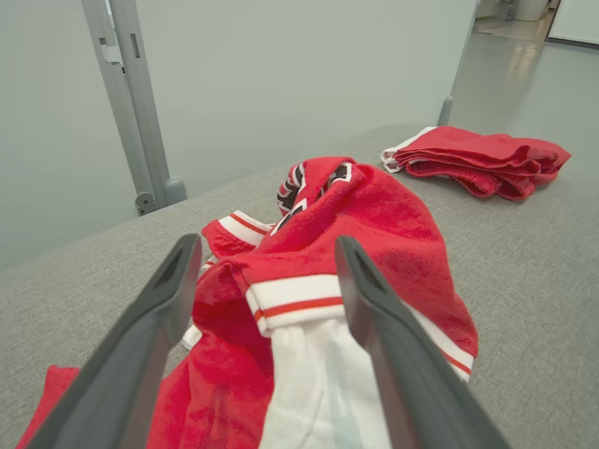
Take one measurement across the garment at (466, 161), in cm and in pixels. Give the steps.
Physical size ≈ 19.4 cm
Edge pixels: (384, 150), (557, 174)
Apparent size = √((557 − 384)² + (174 − 150)²) = 175 px
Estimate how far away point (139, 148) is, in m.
0.605
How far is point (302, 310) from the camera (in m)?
0.129
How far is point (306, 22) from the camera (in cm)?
68.1
